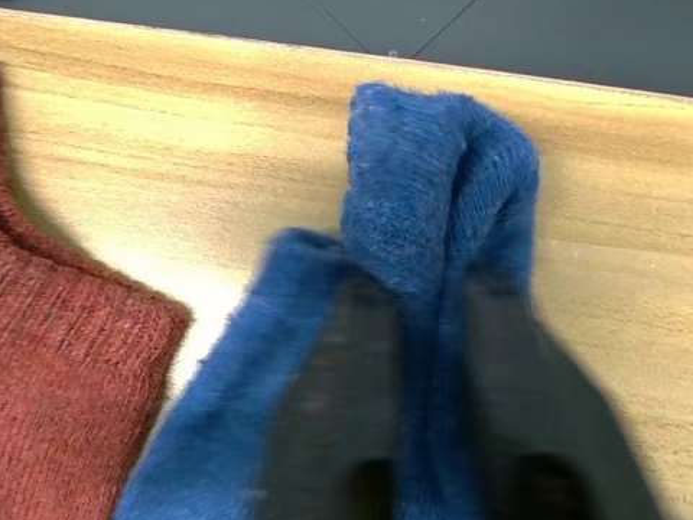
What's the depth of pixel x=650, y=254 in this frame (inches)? 4.6 inches
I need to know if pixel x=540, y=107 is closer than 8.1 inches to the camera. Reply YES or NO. YES
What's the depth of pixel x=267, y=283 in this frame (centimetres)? 10.0 centimetres
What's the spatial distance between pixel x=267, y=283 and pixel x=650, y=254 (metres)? 0.080 metres
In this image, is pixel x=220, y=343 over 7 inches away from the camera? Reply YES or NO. NO
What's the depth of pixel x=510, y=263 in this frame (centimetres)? 9.5 centimetres
